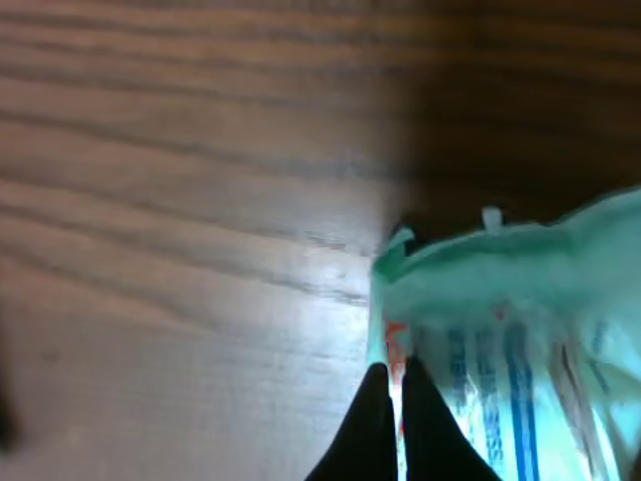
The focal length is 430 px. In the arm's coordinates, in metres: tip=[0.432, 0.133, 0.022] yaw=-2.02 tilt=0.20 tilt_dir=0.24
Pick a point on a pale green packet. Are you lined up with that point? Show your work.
Pale green packet: pixel (526, 306)
Where the gripper would land: (393, 353)
Offset right in the image ≈ 0.033 m
Offset up in the image ≈ 0.014 m
Image right, in the arm's axes = (cos(yaw), sin(yaw)) = (cos(-2.02), sin(-2.02)) = (-0.434, -0.901)
Image up, in the arm's axes = (-sin(yaw), cos(yaw)) = (0.901, -0.434)
Move = offset right * image right + offset up * image up = 0.033 * (-0.434, -0.901) + 0.014 * (0.901, -0.434) = (-0.002, -0.036) m
Goal = tip + move = (0.432, 0.133) + (-0.002, -0.036) = (0.430, 0.097) m
Length of the move = sqrt((-0.002)^2 + (-0.036)^2) = 0.036 m
Lined up (within 0.02 m)? 0.036 >= 0.02, so no
